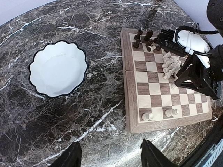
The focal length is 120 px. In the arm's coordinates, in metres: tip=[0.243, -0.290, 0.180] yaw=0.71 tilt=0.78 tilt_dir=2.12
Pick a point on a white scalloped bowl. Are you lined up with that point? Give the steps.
White scalloped bowl: at (57, 73)
Where the gripper would land if lowered straight down: (99, 134)
Gap right in the image ≈ -0.103 m
Gap up in the image ≈ 0.138 m
Image right, in the arm's axes = (cos(yaw), sin(yaw)) = (cos(0.71), sin(0.71)) = (0.758, 0.652)
Image up, in the arm's axes = (-sin(yaw), cos(yaw)) = (-0.652, 0.758)
Move = gap right × image right + gap up × image up = -0.103 × (0.758, 0.652) + 0.138 × (-0.652, 0.758) = (-0.168, 0.037) m
Target = tip + move = (0.243, -0.290) + (-0.168, 0.037) = (0.075, -0.253) m
Distance to move = √((-0.168)² + 0.037²) = 0.172 m
Lined up (within 0.02 m)? 0.172 ≥ 0.02, so no
